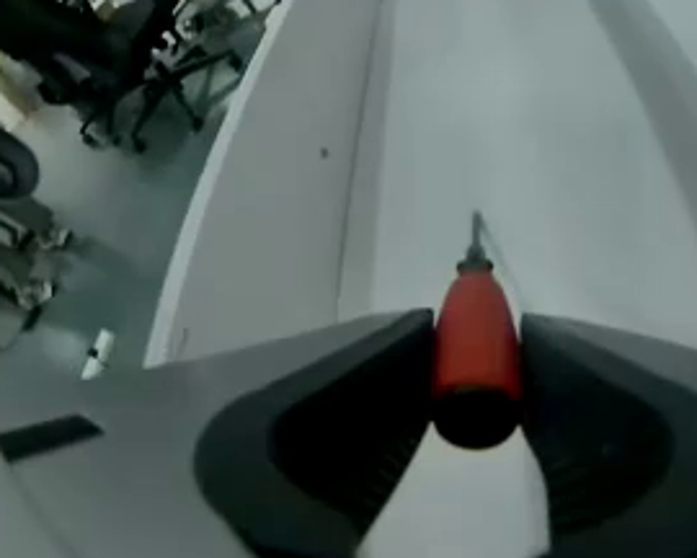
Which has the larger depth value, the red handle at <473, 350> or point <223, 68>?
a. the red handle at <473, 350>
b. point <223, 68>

b.

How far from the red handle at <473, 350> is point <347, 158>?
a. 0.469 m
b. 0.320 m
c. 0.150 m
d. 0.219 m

d.

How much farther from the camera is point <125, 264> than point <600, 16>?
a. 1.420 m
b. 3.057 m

a.

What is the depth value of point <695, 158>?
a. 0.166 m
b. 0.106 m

a.

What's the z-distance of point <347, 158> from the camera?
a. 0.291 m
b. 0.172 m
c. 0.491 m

a.

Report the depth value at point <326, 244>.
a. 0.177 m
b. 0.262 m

b.

